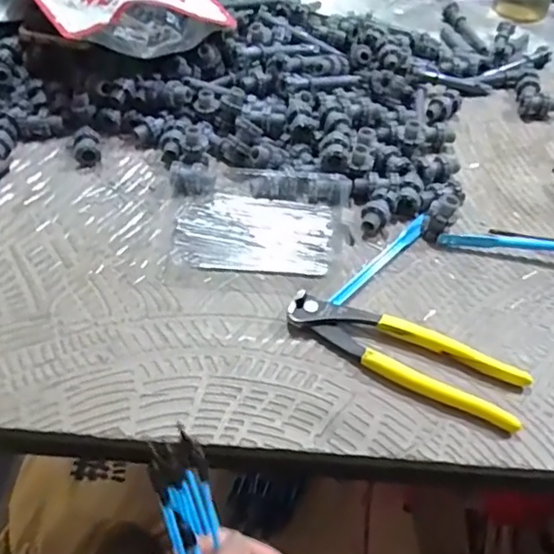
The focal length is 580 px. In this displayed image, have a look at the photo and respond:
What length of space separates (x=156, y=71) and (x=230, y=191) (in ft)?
0.488

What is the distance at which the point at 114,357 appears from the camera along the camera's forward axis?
39.6cm

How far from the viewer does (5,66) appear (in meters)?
0.557

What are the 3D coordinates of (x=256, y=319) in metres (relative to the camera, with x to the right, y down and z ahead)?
(-0.015, 0.031, 0.421)

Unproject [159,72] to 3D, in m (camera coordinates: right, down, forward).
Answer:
(-0.111, -0.193, 0.549)

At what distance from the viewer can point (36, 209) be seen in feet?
1.588

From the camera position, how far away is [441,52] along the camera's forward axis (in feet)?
2.049

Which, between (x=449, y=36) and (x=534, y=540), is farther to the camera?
(x=534, y=540)

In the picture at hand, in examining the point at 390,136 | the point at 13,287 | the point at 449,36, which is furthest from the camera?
the point at 449,36

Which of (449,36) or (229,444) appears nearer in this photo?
(229,444)

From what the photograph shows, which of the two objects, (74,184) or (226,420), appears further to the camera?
(74,184)

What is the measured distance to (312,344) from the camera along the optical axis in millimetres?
409

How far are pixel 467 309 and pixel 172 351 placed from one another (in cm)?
21.8

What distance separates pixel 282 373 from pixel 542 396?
17.4 centimetres

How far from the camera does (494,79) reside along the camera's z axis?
61.5 cm

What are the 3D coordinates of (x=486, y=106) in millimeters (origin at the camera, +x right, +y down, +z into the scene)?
(217, -177, 601)

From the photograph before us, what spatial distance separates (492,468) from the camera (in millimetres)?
357

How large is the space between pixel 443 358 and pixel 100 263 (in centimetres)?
26.4

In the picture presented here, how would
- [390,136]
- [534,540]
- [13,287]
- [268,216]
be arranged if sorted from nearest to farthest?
[13,287], [268,216], [390,136], [534,540]

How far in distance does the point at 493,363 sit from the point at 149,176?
32.3 centimetres

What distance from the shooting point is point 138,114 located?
54.2 centimetres

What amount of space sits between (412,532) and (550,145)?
0.613m

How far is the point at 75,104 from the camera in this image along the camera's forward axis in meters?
0.535
